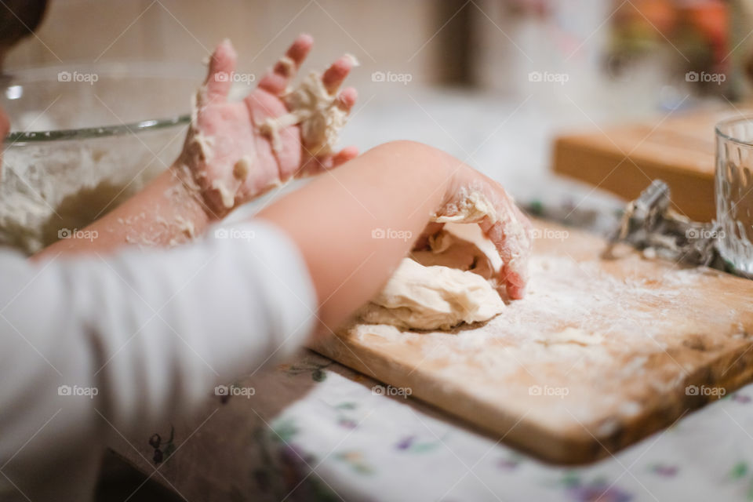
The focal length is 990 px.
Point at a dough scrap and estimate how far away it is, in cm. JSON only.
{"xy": [433, 299], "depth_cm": 67.9}
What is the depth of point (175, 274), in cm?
56.1
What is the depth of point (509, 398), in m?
0.602
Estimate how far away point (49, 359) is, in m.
0.532
